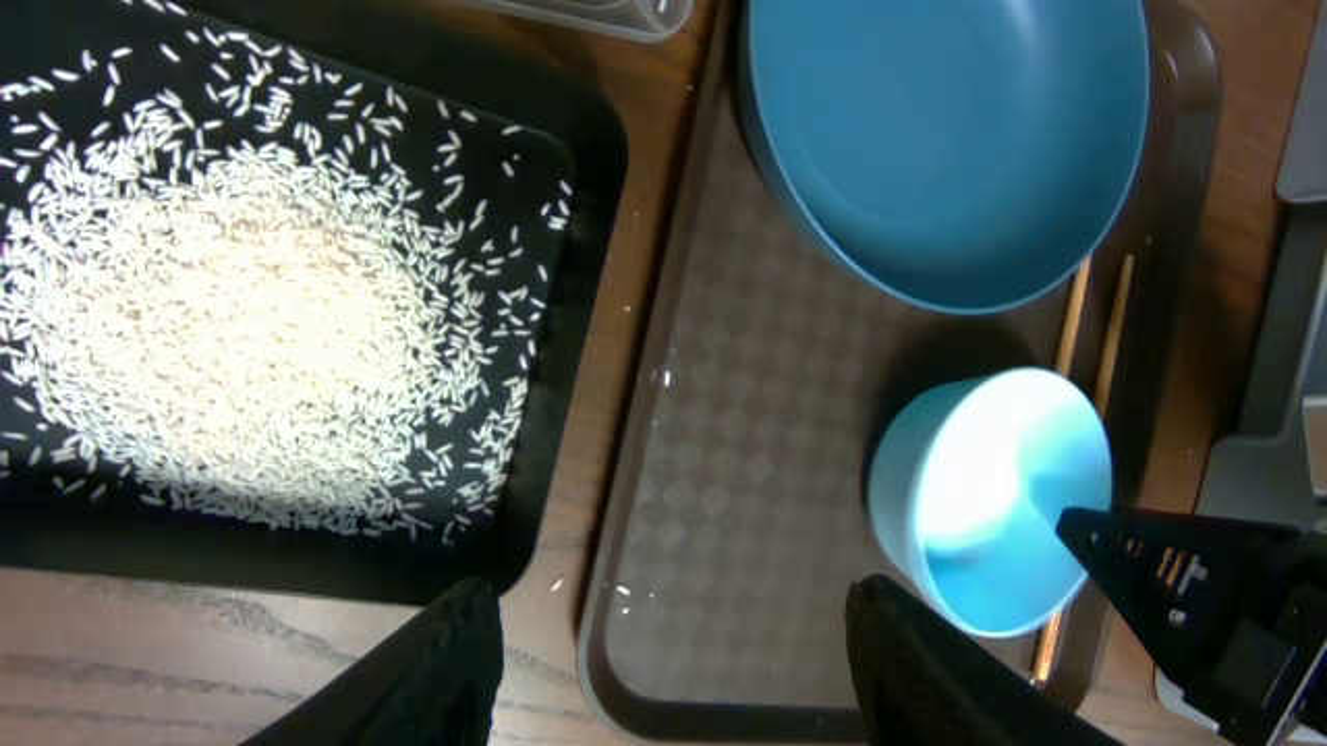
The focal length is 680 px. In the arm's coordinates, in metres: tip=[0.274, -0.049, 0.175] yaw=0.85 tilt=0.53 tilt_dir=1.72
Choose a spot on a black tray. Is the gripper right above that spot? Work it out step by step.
Black tray: at (113, 537)
Going straight down, the gripper lands at: (500, 433)
Gap right in the image ≈ -0.124 m
Gap up in the image ≈ -0.027 m
Image right, in the arm's axes = (cos(yaw), sin(yaw)) = (cos(0.85), sin(0.85)) = (0.660, 0.751)
Image up, in the arm's axes = (-sin(yaw), cos(yaw)) = (-0.751, 0.660)
Move = gap right × image right + gap up × image up = -0.124 × (0.660, 0.751) + (-0.027) × (-0.751, 0.660) = (-0.062, -0.111) m
Goal = tip + move = (0.274, -0.049) + (-0.062, -0.111) = (0.212, -0.160) m
Length of the move = √((-0.062)² + (-0.111)²) = 0.127 m
Lined up (within 0.02 m)? 0.127 ≥ 0.02, so no
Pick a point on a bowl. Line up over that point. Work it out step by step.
Bowl: at (992, 452)
Going straight down, the gripper lands at: (500, 433)
Gap right in the image ≈ 0.241 m
Gap up in the image ≈ -0.018 m
Image right, in the arm's axes = (cos(yaw), sin(yaw)) = (cos(0.85), sin(0.85)) = (0.660, 0.751)
Image up, in the arm's axes = (-sin(yaw), cos(yaw)) = (-0.751, 0.660)
Move = gap right × image right + gap up × image up = 0.241 × (0.660, 0.751) + (-0.018) × (-0.751, 0.660) = (0.173, 0.169) m
Goal = tip + move = (0.274, -0.049) + (0.173, 0.169) = (0.447, 0.120) m
Length of the move = √(0.173² + 0.169²) = 0.242 m
Lined up to begin with (within 0.02 m)? 0.242 ≥ 0.02, so no
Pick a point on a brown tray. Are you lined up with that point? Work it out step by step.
Brown tray: at (791, 355)
Going straight down, the gripper lands at: (500, 433)
Gap right in the image ≈ 0.128 m
Gap up in the image ≈ 0.031 m
Image right, in the arm's axes = (cos(yaw), sin(yaw)) = (cos(0.85), sin(0.85)) = (0.660, 0.751)
Image up, in the arm's axes = (-sin(yaw), cos(yaw)) = (-0.751, 0.660)
Move = gap right × image right + gap up × image up = 0.128 × (0.660, 0.751) + 0.031 × (-0.751, 0.660) = (0.061, 0.117) m
Goal = tip + move = (0.274, -0.049) + (0.061, 0.117) = (0.335, 0.068) m
Length of the move = √(0.061² + 0.117²) = 0.132 m
Lined up (within 0.02 m)? 0.132 ≥ 0.02, so no
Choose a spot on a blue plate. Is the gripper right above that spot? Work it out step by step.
Blue plate: at (946, 112)
Going straight down, the gripper lands at: (500, 433)
Gap right in the image ≈ 0.207 m
Gap up in the image ≈ 0.147 m
Image right, in the arm's axes = (cos(yaw), sin(yaw)) = (cos(0.85), sin(0.85)) = (0.660, 0.751)
Image up, in the arm's axes = (-sin(yaw), cos(yaw)) = (-0.751, 0.660)
Move = gap right × image right + gap up × image up = 0.207 × (0.660, 0.751) + 0.147 × (-0.751, 0.660) = (0.026, 0.252) m
Goal = tip + move = (0.274, -0.049) + (0.026, 0.252) = (0.300, 0.203) m
Length of the move = √(0.026² + 0.252²) = 0.253 m
Lined up (within 0.02 m)? 0.253 ≥ 0.02, so no
